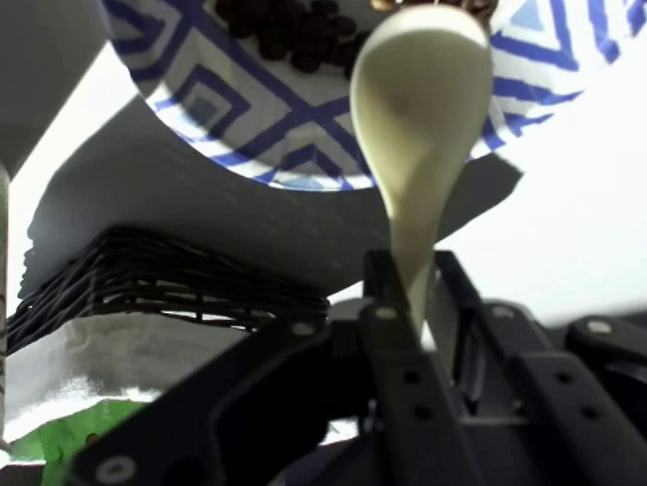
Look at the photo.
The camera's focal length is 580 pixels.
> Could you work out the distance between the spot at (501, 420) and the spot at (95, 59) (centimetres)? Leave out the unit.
17.1
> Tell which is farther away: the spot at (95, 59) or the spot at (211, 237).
spot at (211, 237)
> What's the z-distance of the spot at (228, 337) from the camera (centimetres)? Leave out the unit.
27.4
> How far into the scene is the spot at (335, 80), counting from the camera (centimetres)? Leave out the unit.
21.0
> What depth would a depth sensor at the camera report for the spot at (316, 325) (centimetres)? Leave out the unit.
12.3
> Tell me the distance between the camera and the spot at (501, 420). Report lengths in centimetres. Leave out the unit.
10.1
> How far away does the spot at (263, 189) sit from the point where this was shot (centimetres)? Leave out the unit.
26.8
